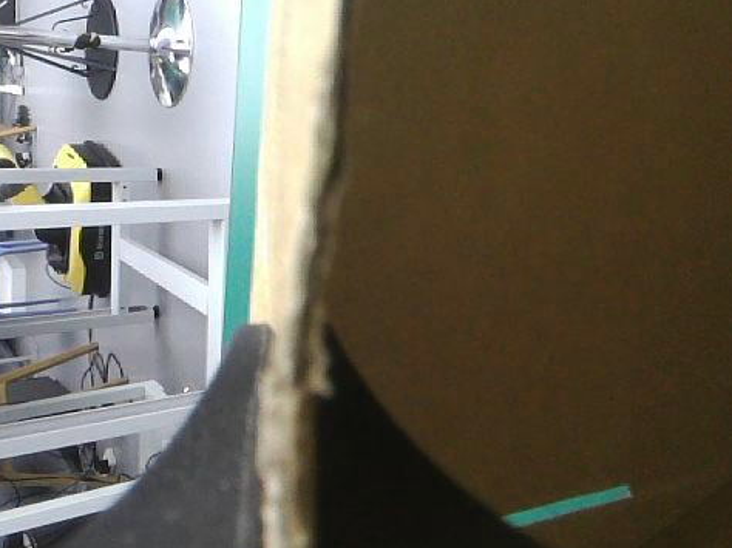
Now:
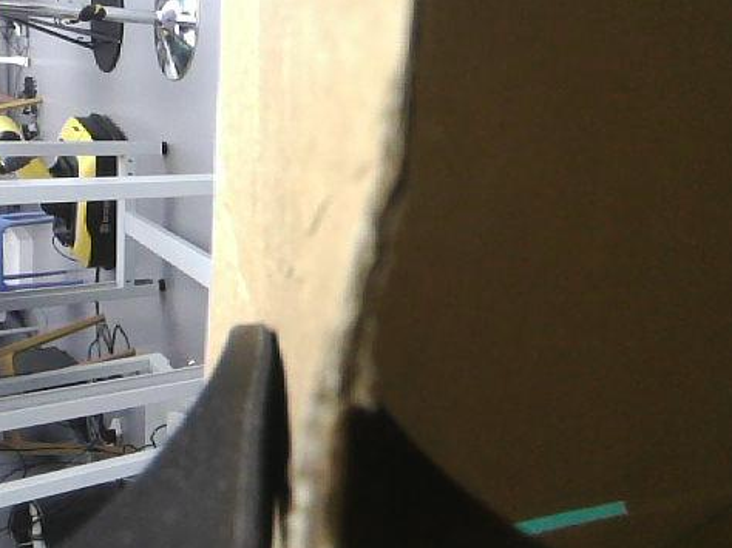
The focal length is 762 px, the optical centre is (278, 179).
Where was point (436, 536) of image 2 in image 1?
on the gripper
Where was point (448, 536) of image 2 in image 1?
on the gripper
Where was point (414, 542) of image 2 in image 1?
on the gripper
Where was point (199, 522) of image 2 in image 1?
on the gripper
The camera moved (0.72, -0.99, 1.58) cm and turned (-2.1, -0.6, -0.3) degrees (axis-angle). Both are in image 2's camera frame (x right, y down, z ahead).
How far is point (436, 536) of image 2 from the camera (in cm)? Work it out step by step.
Same point in image 1: it moves with the camera, so can't triangulate
Depth ≈ 6.5 cm
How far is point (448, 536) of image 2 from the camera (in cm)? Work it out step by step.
Same point in image 1: it moves with the camera, so can't triangulate
Depth ≈ 6.4 cm
